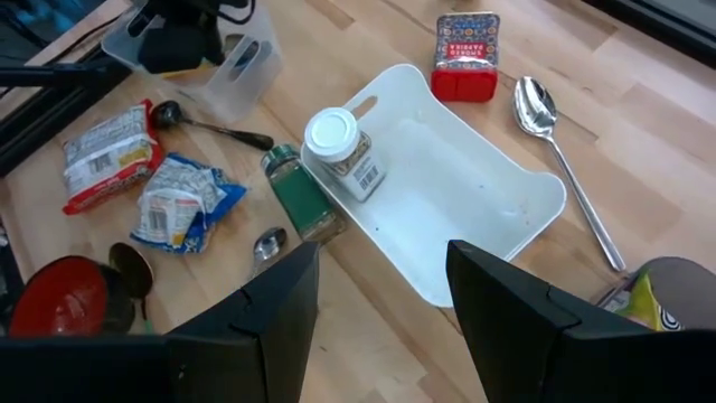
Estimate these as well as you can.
Operator: The white tray located at 526,207 stays where it is. Does the green jar located at 298,196 need to be moved left or right to reach it?
(1) left (2) right
Robot: 2
Operator: Moving the white-capped spice jar located at 340,151 horizontally to reach the white tray located at 526,207: right or left?
(1) left (2) right
Robot: 2
